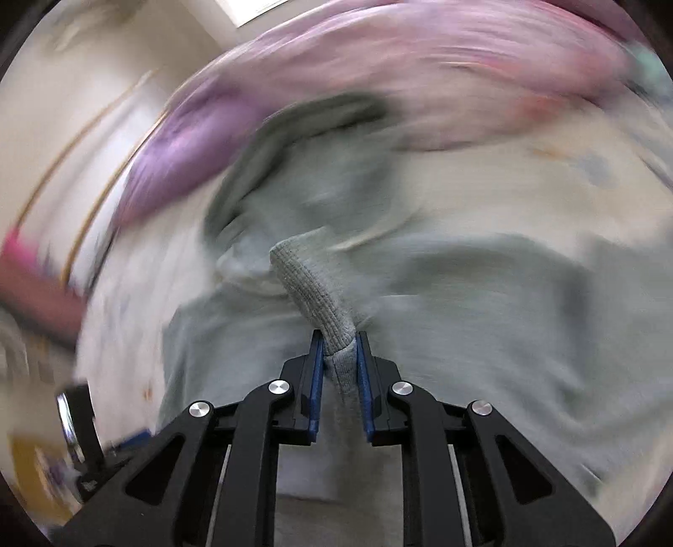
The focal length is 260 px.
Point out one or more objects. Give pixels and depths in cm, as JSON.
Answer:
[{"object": "hoodie", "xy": [483, 303], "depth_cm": 15.2}]

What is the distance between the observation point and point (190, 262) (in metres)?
0.311

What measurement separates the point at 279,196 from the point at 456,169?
0.632 ft

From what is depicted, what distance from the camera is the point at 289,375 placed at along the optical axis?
9.2 centimetres

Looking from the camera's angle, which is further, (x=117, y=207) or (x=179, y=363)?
(x=117, y=207)

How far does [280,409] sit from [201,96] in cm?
82.3

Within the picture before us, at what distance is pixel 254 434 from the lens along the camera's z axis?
58 millimetres

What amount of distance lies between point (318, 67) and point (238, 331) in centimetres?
37.7

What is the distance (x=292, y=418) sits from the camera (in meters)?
0.070

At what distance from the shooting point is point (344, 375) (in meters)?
0.124

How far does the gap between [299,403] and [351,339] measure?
55 mm

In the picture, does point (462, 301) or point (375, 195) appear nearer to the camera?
point (462, 301)

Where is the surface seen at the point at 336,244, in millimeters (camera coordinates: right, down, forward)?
(1, -26, 218)

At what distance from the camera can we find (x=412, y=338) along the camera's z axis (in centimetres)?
16.2

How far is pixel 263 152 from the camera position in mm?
320

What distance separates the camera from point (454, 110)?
0.233 m

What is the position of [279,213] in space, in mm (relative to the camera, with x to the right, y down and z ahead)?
(-60, -65, 269)

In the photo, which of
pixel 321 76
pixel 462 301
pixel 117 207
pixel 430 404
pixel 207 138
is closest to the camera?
pixel 430 404
